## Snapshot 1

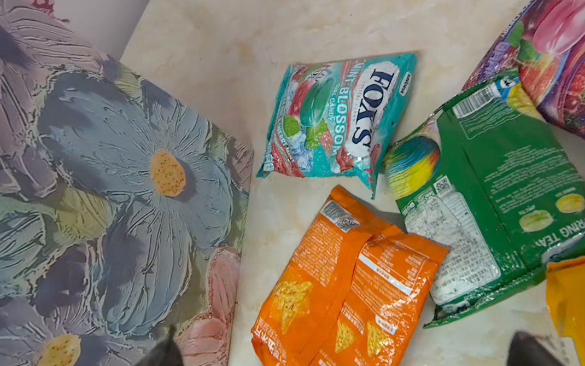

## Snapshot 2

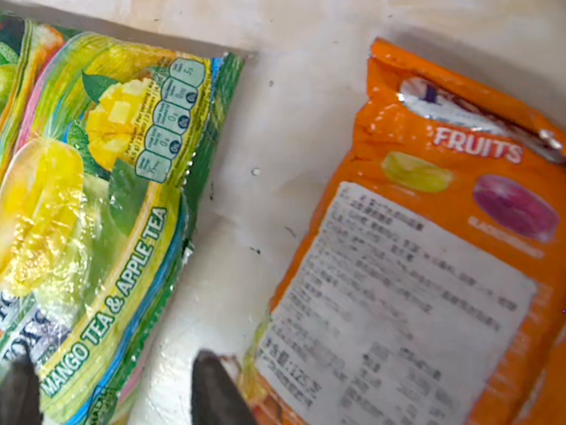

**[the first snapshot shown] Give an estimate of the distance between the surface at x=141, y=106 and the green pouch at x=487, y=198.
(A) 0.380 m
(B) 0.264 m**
B

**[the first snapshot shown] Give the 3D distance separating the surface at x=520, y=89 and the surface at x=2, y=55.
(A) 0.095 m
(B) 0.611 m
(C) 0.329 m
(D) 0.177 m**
C

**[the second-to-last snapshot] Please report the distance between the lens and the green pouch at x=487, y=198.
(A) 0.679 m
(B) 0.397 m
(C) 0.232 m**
C

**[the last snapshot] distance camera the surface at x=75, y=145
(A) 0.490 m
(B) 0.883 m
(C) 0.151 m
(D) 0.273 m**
C

